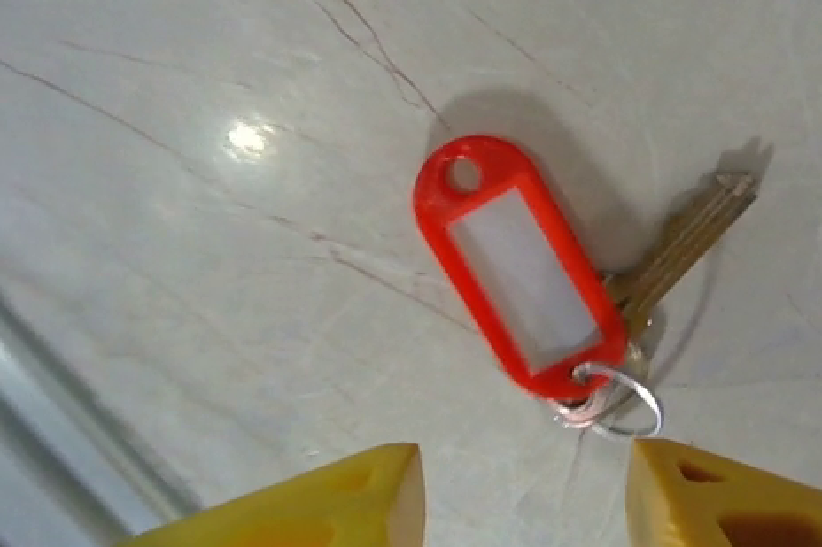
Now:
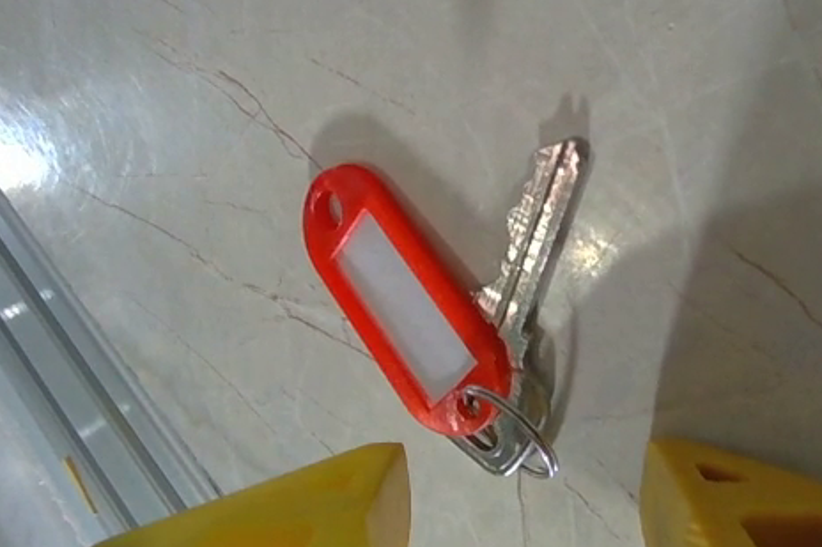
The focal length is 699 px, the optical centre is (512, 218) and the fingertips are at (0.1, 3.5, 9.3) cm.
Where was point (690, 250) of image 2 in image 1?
[813, 274]
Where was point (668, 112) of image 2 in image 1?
out of view
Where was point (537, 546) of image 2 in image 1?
[582, 481]
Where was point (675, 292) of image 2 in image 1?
[789, 302]
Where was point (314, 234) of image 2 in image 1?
[429, 198]
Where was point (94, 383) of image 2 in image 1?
out of view
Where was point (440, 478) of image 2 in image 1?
[490, 425]
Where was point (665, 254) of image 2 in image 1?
[792, 273]
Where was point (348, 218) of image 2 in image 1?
[485, 192]
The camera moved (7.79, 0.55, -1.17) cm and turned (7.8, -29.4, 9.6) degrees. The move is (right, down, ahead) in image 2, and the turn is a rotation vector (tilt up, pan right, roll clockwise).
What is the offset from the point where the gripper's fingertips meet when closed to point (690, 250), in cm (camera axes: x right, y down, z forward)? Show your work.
Same point in image 1: (813, 274)
Lens distortion: small
Without the rotation = (813, 274) rotated by (-7.8, 29.4, -9.6) degrees = (1465, 308)
Shift in x = 1465 - 690 = 775 px
Pixels from centre = 1465 - 512 = 953 px
Depth = (focal length · move right - pixels from centre · move ahead) / shift = (699 · 7.79 - 953 · (-1.17)) / 775 = (5445.21 - (-1115.01)) / 775 = 6560.22 / 775 = 8.5 cm
Right of the camera = (x - centre x) · depth / focal length = (690 - 512) · 8.5 / 699 = 2.2 cm
Down from the camera = (y - centre y) · depth / focal length = (250 - 218) · 8.5 / 699 = 0.4 cm
From the fingertips = (right, down, depth) - fingertips = (2.2, 0.4, 8.5) - (0.1, 3.5, 9.3) = (2.1, -3.1, -0.8) cm
If I closed now, would that point be between the fingertips? no
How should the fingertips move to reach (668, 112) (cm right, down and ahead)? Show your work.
Same point in image 1: out of view, so can't triangulate
Depth ≈ 8.2 cm
Right of the camera = (x - centre x) · depth / focal length = (668 - 512) · 8.2 / 699 = 1.8 cm
Down from the camera = (y - centre y) · depth / focal length = (112 - 218) · 8.2 / 699 = -1.2 cm
From the fingertips = (right, down, depth) - fingertips = (1.8, -1.2, 8.2) - (0.1, 3.5, 9.3) = (1.7, -4.7, -1.1) cm
If I closed now, would that point be between the fingertips? no
